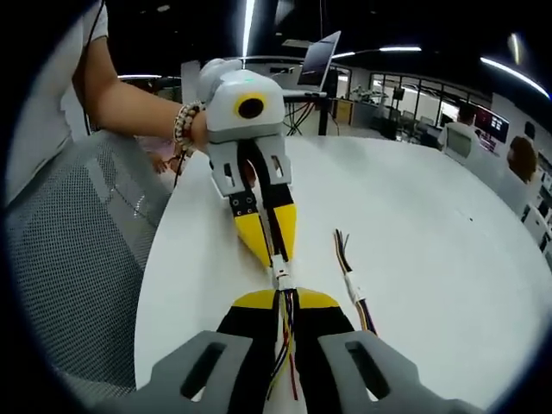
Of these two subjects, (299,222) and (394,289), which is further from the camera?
(299,222)

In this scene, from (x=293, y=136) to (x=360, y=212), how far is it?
410 mm

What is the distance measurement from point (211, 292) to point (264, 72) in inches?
241.98

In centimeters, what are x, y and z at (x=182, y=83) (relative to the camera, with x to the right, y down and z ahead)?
(-303.8, -388.8, 396.4)

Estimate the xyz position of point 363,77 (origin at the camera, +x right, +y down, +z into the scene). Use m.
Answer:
(2.608, -4.260, 4.266)

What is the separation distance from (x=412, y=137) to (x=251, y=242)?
5230 mm

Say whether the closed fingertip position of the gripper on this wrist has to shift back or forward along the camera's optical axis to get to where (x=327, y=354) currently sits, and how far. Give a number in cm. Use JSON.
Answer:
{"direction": "back", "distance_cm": 8.1}

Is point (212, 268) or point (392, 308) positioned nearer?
point (392, 308)

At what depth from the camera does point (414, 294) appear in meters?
0.147

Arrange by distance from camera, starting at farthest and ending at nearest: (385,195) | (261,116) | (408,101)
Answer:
(408,101), (385,195), (261,116)

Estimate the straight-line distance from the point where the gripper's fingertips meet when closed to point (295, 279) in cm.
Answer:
4.9

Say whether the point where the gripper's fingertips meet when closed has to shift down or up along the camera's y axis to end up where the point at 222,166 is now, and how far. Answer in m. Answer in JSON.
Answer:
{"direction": "up", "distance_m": 0.095}

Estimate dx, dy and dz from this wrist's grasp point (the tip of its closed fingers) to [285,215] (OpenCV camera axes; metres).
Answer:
(-0.008, -0.051, 0.038)

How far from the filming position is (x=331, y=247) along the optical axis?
208 mm

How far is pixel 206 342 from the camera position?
1.97 inches

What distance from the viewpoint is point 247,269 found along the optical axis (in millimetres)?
183

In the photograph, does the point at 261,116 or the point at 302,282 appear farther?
the point at 302,282

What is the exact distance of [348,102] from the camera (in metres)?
3.864

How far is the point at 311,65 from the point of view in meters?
0.568

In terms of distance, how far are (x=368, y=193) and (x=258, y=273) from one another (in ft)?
0.788

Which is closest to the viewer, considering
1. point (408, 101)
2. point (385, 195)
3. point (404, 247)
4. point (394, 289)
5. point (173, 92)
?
point (394, 289)

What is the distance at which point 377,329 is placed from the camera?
0.410ft

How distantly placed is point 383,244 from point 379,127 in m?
4.947

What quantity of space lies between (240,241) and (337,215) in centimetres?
14.0

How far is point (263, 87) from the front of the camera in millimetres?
114

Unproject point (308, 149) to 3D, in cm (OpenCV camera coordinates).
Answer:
(7.1, -16.4, 47.1)

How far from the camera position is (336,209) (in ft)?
0.872
